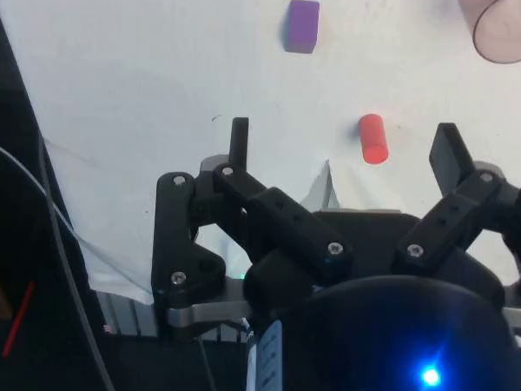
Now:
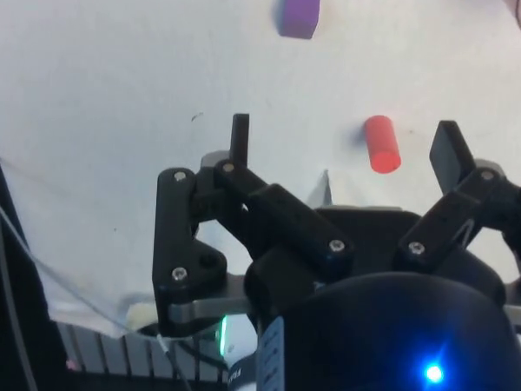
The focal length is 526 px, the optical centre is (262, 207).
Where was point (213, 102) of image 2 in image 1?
[230, 105]
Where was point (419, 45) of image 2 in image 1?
[403, 56]
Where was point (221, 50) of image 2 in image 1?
[236, 64]
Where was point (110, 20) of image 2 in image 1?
[144, 41]
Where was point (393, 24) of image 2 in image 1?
[380, 40]
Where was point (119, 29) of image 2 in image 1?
[151, 48]
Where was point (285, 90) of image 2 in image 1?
[290, 95]
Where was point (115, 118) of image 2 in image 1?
[148, 119]
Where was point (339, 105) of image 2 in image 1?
[337, 106]
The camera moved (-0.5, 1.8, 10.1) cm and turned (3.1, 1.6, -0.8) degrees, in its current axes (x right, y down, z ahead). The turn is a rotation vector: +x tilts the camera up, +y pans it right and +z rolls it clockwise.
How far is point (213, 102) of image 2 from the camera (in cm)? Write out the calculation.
In image 1: (230, 105)
Lens distortion: small
Without the rotation = (230, 105) rotated by (-3.1, -1.6, 0.8) degrees = (217, 134)
Shift in y = 134 - 102 = 32 px
Pixels from centre = 134 - 207 = -73 px
Depth = (focal length × move down - pixels from centre × move ahead) / shift = (526 × 1.8 - (-73) × 10.1) / 32 = (946.8 - (-737.3)) / 32 = 1684.1 / 32 = 52.6 cm
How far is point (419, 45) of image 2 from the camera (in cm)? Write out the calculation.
In image 1: (403, 56)
Lens distortion: small
Without the rotation = (403, 56) rotated by (-3.1, -1.6, 0.8) degrees = (387, 89)
Shift in y = 89 - 45 = 44 px
Pixels from centre = 89 - 207 = -118 px
Depth = (focal length × move down - pixels from centre × move ahead) / shift = (526 × 1.8 - (-118) × 10.1) / 44 = (946.8 - (-1191.8)) / 44 = 2138.6 / 44 = 48.6 cm
